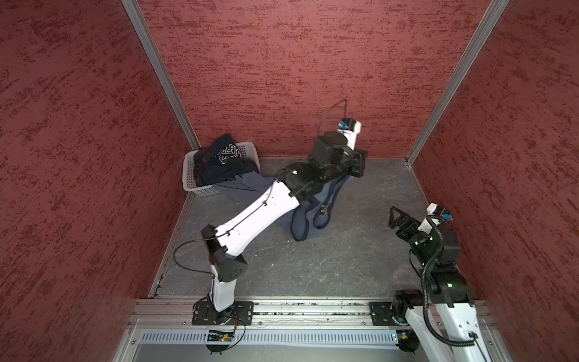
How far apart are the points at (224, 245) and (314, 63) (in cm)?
76.2
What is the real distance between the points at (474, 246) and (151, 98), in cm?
135.9
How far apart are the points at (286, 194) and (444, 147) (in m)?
0.906
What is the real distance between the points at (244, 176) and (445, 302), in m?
0.814
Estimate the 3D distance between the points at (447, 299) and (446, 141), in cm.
75.2
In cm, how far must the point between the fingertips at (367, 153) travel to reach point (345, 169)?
13.7
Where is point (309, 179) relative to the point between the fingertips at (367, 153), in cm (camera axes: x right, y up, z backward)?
-18.0, -7.6, 17.2
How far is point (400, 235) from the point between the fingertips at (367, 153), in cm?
26.6
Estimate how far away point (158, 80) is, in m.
0.893
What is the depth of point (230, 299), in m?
0.628
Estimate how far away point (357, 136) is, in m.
0.559
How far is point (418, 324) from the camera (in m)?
0.604
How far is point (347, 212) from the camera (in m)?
1.027
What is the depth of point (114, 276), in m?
0.675
